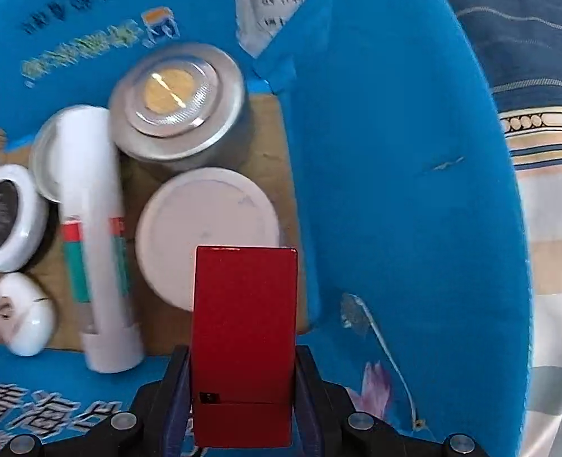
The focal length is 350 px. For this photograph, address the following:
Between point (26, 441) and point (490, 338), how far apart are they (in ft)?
0.432

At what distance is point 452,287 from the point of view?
0.106 m

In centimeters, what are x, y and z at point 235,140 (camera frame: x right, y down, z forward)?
(-2.0, -4.1, 15.5)

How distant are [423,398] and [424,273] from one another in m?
0.048

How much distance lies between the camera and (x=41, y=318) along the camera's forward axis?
16.3 cm

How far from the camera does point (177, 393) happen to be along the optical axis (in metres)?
0.084

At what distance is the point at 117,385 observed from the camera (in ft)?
0.513

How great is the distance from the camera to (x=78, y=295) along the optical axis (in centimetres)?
14.2

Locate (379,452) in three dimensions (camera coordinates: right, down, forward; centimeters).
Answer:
(2.3, 4.7, 6.1)

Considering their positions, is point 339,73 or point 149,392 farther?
point 339,73

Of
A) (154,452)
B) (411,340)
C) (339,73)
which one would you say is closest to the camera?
(154,452)

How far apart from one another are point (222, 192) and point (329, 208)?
5.6cm

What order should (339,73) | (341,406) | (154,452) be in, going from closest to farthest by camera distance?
(154,452) < (341,406) < (339,73)

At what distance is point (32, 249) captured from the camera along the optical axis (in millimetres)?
169

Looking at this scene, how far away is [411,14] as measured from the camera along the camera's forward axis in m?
0.108

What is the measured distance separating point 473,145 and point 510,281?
1.67 inches

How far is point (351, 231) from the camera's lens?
0.523 feet

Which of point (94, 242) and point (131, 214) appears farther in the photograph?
point (131, 214)

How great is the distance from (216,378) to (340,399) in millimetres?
40

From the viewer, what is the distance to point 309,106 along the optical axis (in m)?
0.181

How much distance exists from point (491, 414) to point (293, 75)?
186 millimetres

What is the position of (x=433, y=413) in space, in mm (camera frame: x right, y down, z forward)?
(60, 67, 107)

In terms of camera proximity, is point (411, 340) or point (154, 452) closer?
point (154, 452)
